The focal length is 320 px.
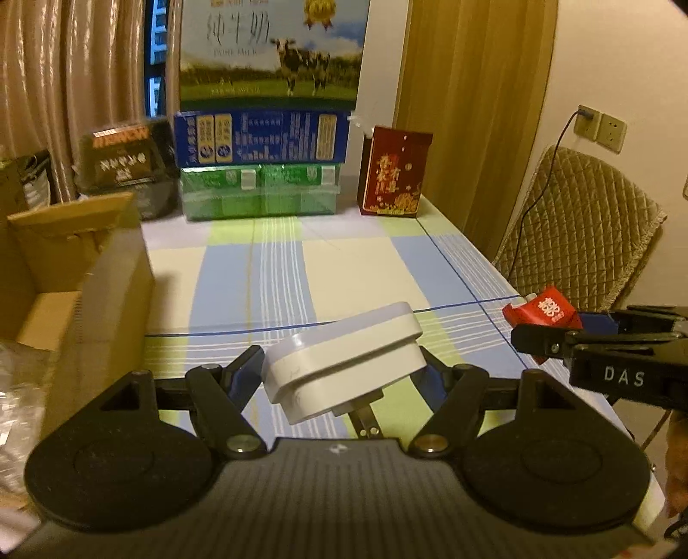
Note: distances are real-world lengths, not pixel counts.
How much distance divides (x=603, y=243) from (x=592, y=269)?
0.077 metres

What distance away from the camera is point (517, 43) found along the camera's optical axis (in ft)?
2.055

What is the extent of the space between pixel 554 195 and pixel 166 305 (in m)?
0.945

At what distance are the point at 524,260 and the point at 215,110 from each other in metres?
0.915

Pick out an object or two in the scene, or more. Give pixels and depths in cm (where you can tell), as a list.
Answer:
- white plug-in charger [344, 361]: 10.8 cm
- checked tablecloth [344, 267]: 45.4 cm
- quilted chair [581, 223]: 66.5 cm
- red gift box [393, 171]: 52.7 cm
- open cardboard box [78, 293]
- red packet [543, 310]

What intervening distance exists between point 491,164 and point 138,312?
3.147 ft

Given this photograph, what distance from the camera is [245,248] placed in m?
0.467

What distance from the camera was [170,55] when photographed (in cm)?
104.5

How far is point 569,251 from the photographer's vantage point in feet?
2.325

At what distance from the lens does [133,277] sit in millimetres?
289

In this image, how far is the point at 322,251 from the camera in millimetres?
479

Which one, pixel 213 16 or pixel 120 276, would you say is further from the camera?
pixel 213 16

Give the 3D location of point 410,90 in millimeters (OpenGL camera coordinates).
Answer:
(171, 433, -666)

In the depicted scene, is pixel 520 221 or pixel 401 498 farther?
pixel 520 221

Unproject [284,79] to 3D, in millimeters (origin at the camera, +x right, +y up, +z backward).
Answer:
(-80, 287, -413)

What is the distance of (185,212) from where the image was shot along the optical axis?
496 mm

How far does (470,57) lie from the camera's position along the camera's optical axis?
2.091 ft

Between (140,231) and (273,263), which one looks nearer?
(140,231)
